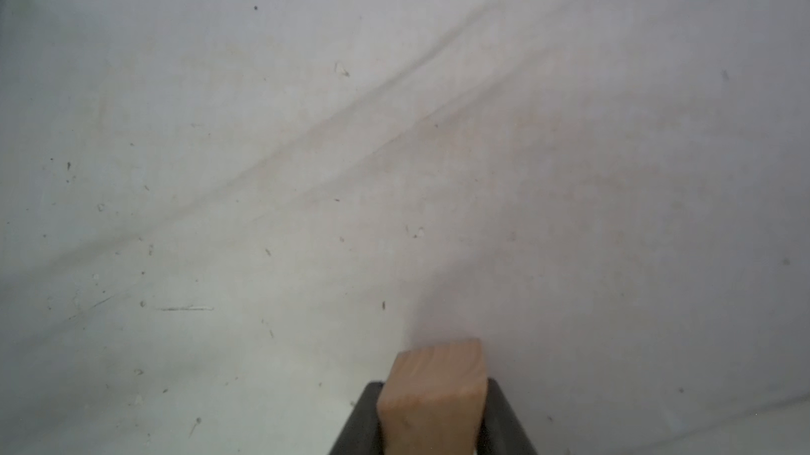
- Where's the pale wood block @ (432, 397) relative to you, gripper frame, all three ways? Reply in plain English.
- Roughly 0.0 cm to the right, 1.6 cm up and 1.1 cm back.
